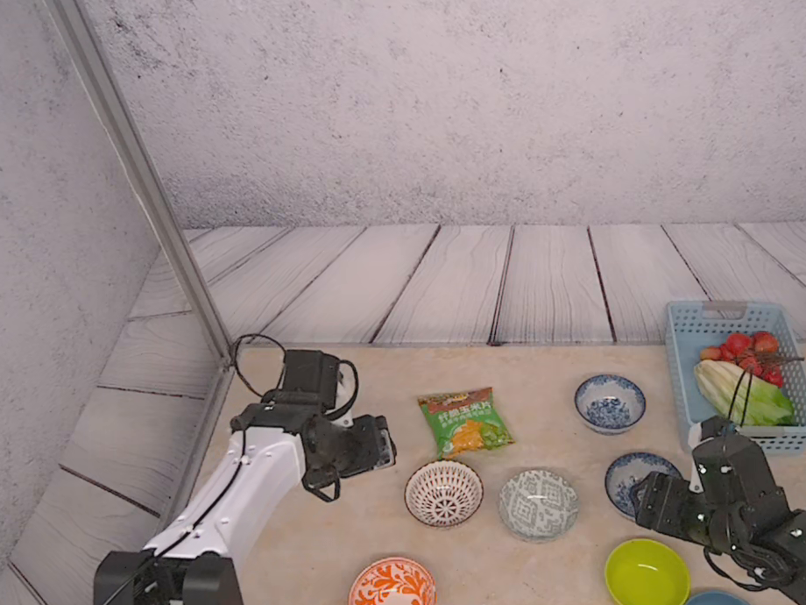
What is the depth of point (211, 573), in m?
0.459
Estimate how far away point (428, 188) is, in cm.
103.6
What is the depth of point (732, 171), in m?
1.009
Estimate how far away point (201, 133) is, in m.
0.961
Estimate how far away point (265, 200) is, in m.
1.046
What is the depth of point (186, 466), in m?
1.125
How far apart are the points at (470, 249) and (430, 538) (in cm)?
48.1
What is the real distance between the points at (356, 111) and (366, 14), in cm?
13.3
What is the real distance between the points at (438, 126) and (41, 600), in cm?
79.5
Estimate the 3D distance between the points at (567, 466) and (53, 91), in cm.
86.1
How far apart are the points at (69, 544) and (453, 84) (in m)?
0.782
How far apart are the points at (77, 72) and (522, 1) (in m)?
0.583
